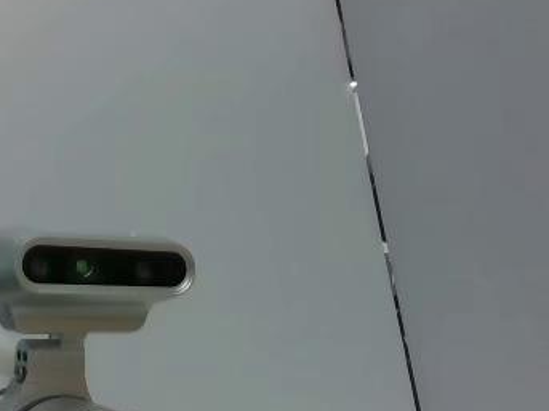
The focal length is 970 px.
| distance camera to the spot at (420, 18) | 882 mm. |
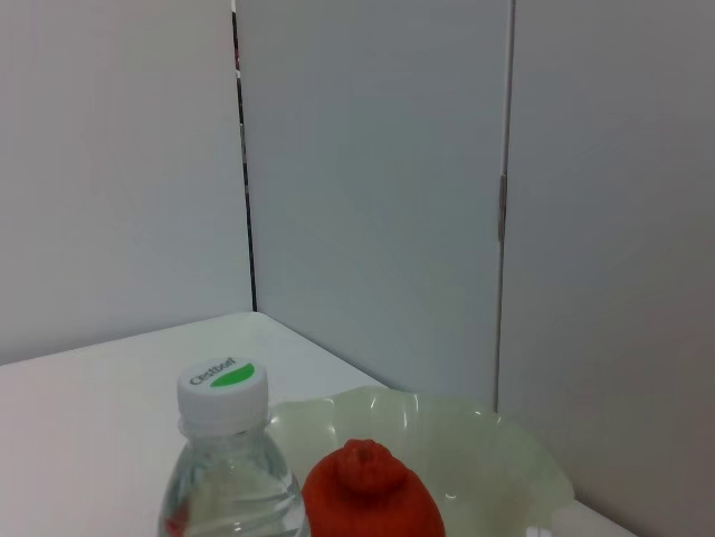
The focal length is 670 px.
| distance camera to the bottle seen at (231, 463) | 241 mm. |
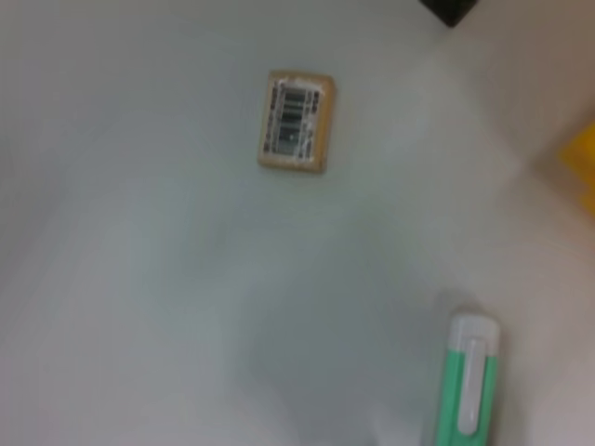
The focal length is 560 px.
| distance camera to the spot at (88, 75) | 207 mm. |
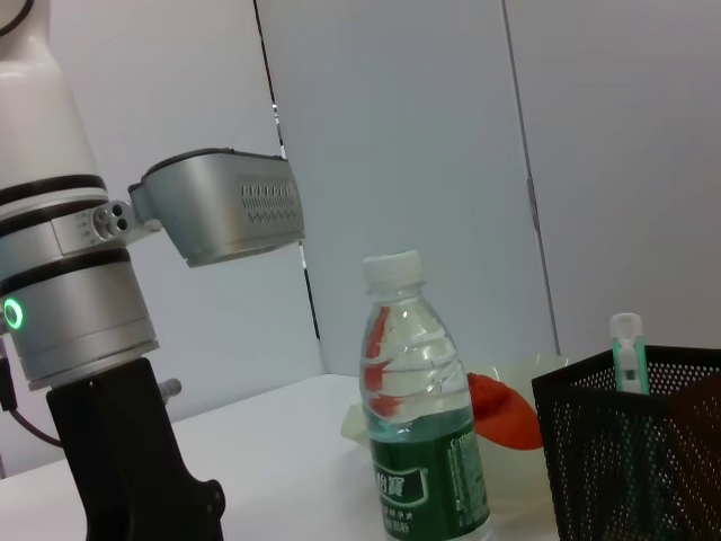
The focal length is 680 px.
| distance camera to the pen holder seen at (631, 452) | 285 mm. |
